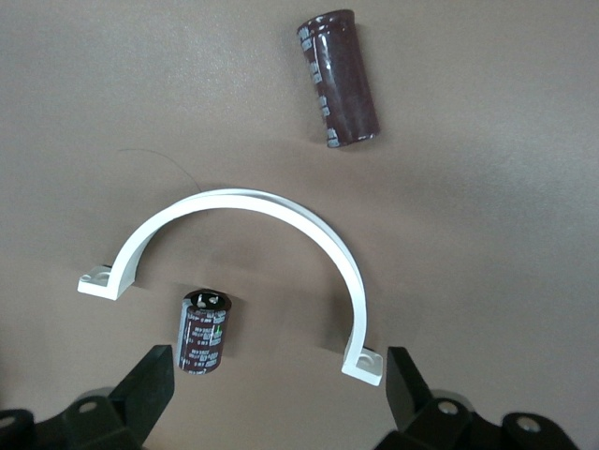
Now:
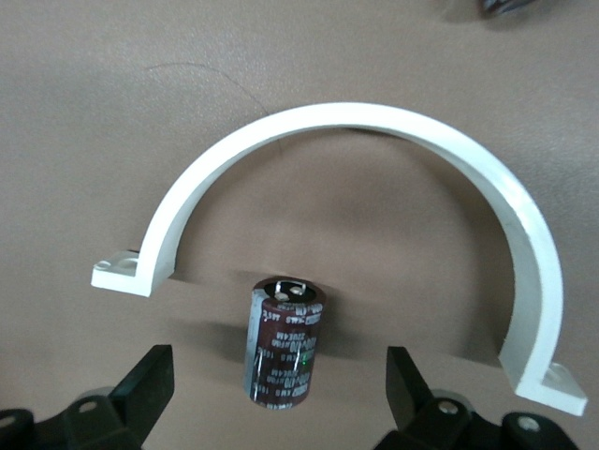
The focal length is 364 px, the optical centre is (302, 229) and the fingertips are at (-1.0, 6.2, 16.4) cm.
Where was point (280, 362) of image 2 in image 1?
[197, 345]
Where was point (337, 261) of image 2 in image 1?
[241, 281]
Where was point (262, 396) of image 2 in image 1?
[186, 365]
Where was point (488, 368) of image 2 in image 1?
[334, 355]
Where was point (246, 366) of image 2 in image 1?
[177, 346]
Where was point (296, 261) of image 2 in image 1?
[216, 279]
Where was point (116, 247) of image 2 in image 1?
[94, 262]
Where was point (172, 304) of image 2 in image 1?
[132, 302]
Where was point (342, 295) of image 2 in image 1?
[243, 303]
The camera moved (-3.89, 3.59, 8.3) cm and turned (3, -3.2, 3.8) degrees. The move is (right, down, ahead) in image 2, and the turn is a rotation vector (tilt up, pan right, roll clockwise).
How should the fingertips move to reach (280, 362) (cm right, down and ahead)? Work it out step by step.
In image 1: (197, 345)
Lens distortion: small
With the camera's turn undone = (197, 345) rotated by (-3, 3.2, -3.8) degrees = (225, 371)
Disparity in x = 225 − 280 = -55 px
Pixels from centre = 225 − 302 = -77 px
Depth = (focal length × move right − pixels from centre × move ahead) ÷ disparity = (364 × (-3.89) − (-77) × 8.3) ÷ (-55) = (-1415.96 − (-639.1)) ÷ (-55) = -776.86 ÷ (-55) = 14.1 cm
Right of the camera = (x − centre x) × depth ÷ focal length = (280 − 302) × 14.1 ÷ 364 = -0.9 cm
Down from the camera = (y − centre y) × depth ÷ focal length = (362 − 229) × 14.1 ÷ 364 = 5.2 cm
Offset = (right, down, depth) − fingertips = (-0.9, 5.2, 14.1) − (-1.0, 6.2, 16.4) = (0.1, -1.0, -2.3) cm
Is that point where the fingertips would close? maybe
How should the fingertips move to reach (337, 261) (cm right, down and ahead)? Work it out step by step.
In image 1: (241, 281)
Lens distortion: small
With the camera's turn undone = (241, 281) rotated by (-3, 3.2, -3.8) degrees = (265, 303)
Disparity in x = 265 − 337 = -72 px
Pixels from centre = 265 − 302 = -37 px
Depth = (focal length × move right − pixels from centre × move ahead) ÷ disparity = (364 × (-3.89) − (-37) × 8.3) ÷ (-72) = (-1415.96 − (-307.1)) ÷ (-72) = -1108.86 ÷ (-72) = 15.4 cm
Right of the camera = (x − centre x) × depth ÷ focal length = (337 − 302) × 15.4 ÷ 364 = 1.5 cm
Down from the camera = (y − centre y) × depth ÷ focal length = (261 − 229) × 15.4 ÷ 364 = 1.4 cm
Offset = (right, down, depth) − fingertips = (1.5, 1.4, 15.4) − (-1.0, 6.2, 16.4) = (2.5, -4.8, -1.0) cm
Is that point where the fingertips would close? no
